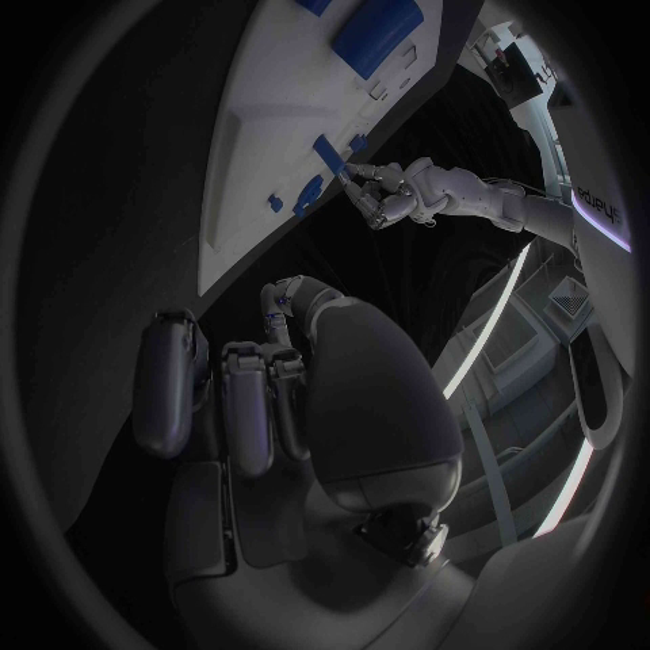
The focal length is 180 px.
Prompt: Please determine whether the spot at pixel (302, 132) is closer to the camera than the spot at pixel (275, 201).
(a) No
(b) Yes
Response: b

Prompt: Which one is farther, camera-wise: the spot at pixel (224, 276) or the spot at pixel (188, 161)?
(a) the spot at pixel (188, 161)
(b) the spot at pixel (224, 276)
Response: b

Prompt: Tell me how much more distant the spot at pixel (247, 239) is than the spot at pixel (202, 155).
(a) 16.0 cm
(b) 34.2 cm
(c) 3.5 cm
(d) 7.5 cm
Response: a

Prompt: How far back from the lens is the spot at pixel (306, 192)?
(a) 29.2 cm
(b) 88.0 cm
(c) 50.7 cm
(d) 16.8 cm
Response: a

